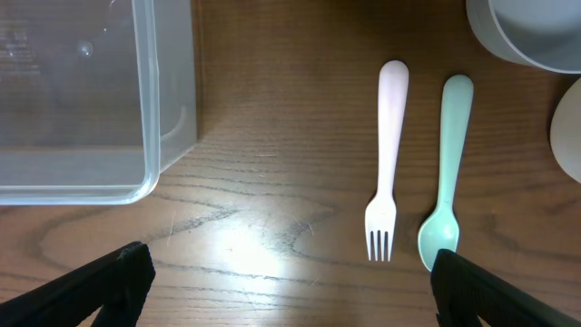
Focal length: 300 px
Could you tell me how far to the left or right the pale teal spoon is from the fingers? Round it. Right 0.13 m.
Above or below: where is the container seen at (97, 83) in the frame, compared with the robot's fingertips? Above.
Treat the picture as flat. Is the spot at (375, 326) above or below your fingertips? Below.
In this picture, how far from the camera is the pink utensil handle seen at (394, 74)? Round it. ~0.22 m.
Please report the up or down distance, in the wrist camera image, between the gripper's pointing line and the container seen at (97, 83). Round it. Up 0.03 m.
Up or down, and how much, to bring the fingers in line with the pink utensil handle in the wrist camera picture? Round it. Up 0.04 m.
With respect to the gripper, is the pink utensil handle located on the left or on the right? Right.
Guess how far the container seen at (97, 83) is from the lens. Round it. ~0.24 m.
